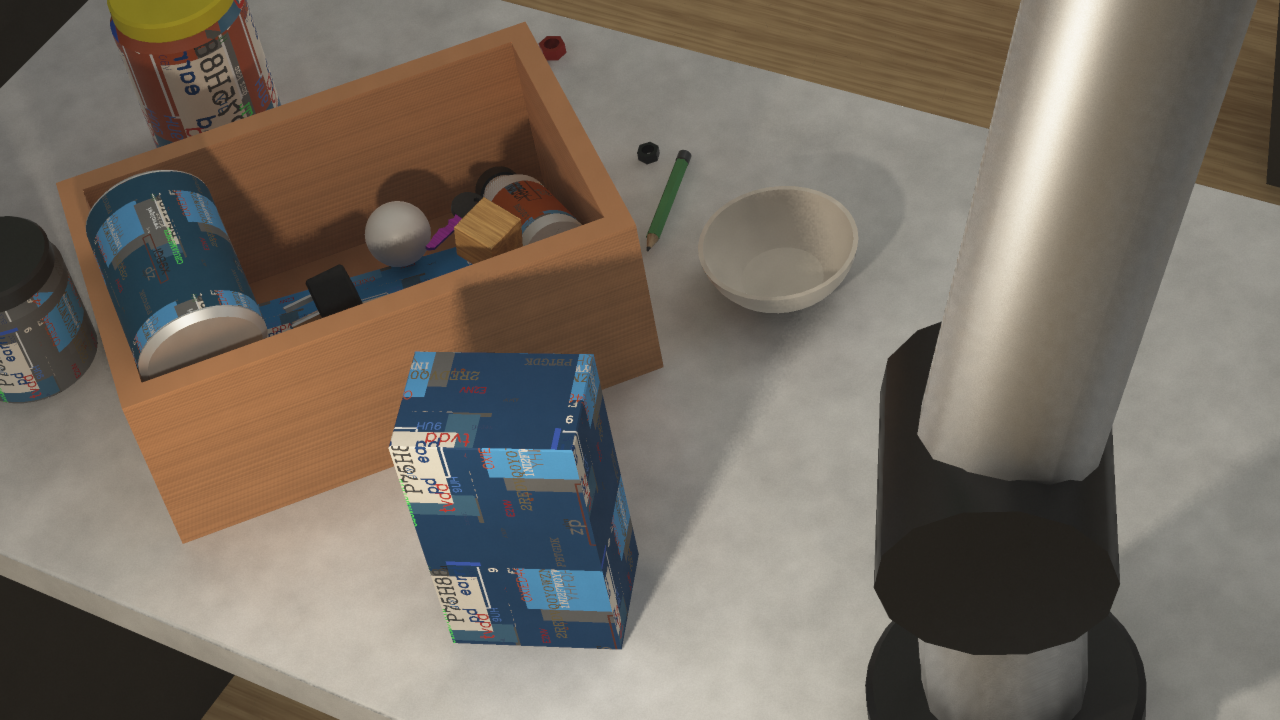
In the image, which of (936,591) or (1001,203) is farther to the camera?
(936,591)

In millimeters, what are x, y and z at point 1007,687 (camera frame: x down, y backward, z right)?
(156, -1156, 175)

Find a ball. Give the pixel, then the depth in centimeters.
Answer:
(397, 234), 144.6 centimeters

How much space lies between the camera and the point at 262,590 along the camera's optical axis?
4.501 ft

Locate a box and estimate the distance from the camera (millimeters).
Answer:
(517, 497), 1221 millimeters

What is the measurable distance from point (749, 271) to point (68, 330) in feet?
1.366

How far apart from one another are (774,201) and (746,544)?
246 millimetres

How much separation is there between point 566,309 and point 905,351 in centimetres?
31.0

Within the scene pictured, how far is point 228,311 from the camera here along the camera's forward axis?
1322 millimetres

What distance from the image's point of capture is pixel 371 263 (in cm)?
153.4

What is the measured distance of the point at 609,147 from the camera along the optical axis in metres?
1.581

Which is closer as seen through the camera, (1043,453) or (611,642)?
(1043,453)

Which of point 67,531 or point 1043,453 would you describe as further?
point 67,531

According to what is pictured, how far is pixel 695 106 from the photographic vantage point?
159.6 cm

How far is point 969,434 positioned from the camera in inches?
40.62

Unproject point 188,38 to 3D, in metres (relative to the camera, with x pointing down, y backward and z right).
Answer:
(-0.200, -1.506, -0.281)

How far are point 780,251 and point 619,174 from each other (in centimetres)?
13.4

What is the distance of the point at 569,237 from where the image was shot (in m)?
1.357

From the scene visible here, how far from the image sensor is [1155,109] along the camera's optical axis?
87.8 centimetres
